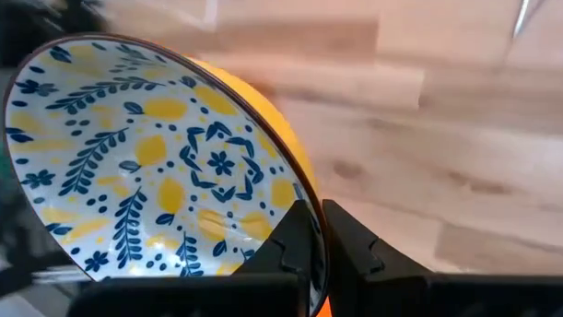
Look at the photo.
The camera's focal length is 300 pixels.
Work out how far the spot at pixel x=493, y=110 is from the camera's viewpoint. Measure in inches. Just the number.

9.7

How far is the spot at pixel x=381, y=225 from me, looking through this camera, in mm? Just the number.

308

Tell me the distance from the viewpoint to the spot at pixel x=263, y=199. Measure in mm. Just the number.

132

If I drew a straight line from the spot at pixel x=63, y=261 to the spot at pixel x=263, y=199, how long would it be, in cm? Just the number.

54.9

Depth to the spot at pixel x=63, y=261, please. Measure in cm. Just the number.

51.2

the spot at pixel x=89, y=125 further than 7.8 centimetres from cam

yes

